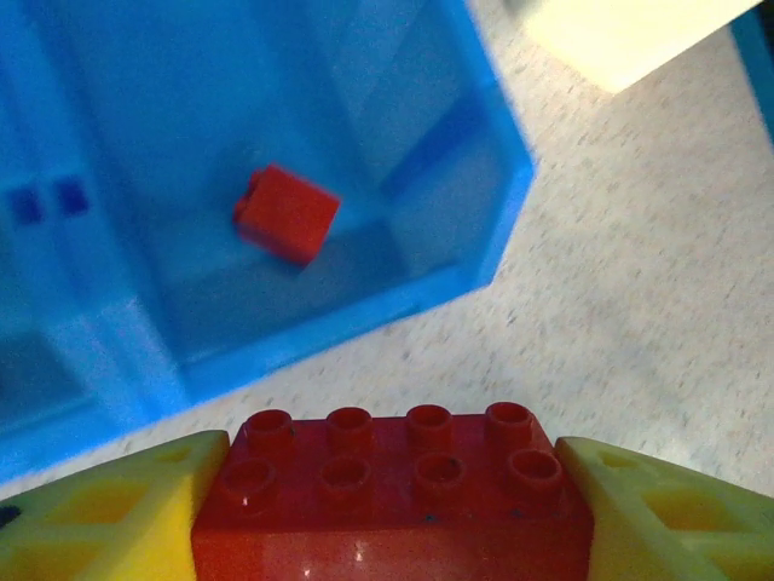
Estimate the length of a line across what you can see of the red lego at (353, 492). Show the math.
Actual size: about 6.0 cm
Opposite edges: (211, 492), (577, 492)
Size in pixels = 577 - 211 = 366 px
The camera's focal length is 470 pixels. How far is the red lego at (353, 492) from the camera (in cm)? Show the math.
Depth = focal length * actual size / size in pixels = 470 * 6.0 / 366 = 7.7 cm
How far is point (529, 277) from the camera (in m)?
0.301
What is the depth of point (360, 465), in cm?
7.7
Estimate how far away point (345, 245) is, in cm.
26.0
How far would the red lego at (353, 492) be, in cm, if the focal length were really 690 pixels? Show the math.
Depth = focal length * actual size / size in pixels = 690 * 6.0 / 366 = 11.3 cm
